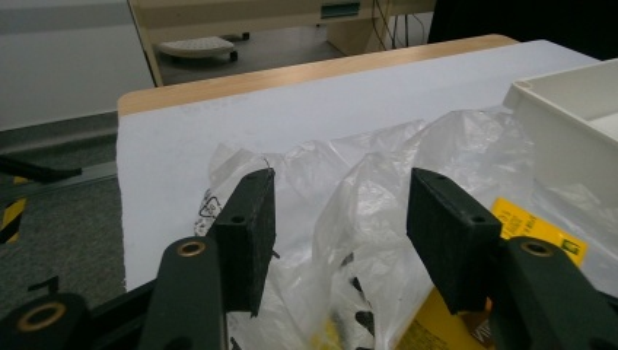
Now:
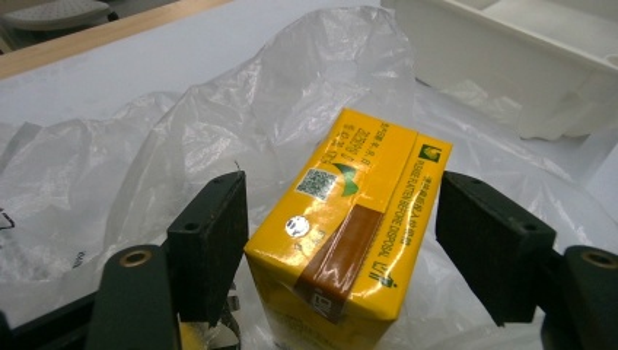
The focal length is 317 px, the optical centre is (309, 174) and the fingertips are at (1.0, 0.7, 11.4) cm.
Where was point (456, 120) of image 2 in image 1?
[565, 219]
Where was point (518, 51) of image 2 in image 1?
out of view
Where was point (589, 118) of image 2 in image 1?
out of view
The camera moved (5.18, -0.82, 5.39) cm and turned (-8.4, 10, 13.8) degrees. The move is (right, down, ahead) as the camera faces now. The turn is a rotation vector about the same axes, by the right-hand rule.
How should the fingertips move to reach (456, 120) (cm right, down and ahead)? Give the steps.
Match in image 1: (565, 219)
Lens distortion: small
Without the rotation = (565, 219) rotated by (8.4, -10, -13.8) degrees = (483, 121)
Disparity in x = 483 - 456 = 27 px
Pixels from centre = 483 - 309 = 174 px
Depth = (focal length * move right - pixels from centre * move ahead) / disparity = (317 * 5.18 - 174 * 5.39) / 27 = (1642.06 - 937.86) / 27 = 704.2 / 27 = 26.1 cm
Right of the camera ≈ 12.2 cm
Down from the camera ≈ -4.5 cm
From the fingertips = (right, down, depth) - fingertips = (12.2, -4.5, 26.1) - (1.0, 0.7, 11.4) = (11.2, -5.2, 14.7) cm
Would closing now pinch that exact spot? no
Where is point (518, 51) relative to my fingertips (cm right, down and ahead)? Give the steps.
Match in image 1: out of view, so can't triangulate
Depth by eye ≈ 21.6 cm
Right of the camera ≈ 14.4 cm
Down from the camera ≈ -8.5 cm
From the fingertips = (right, down, depth) - fingertips = (14.4, -8.5, 21.6) - (1.0, 0.7, 11.4) = (13.4, -9.2, 10.2) cm
Would closing now pinch that exact spot? no
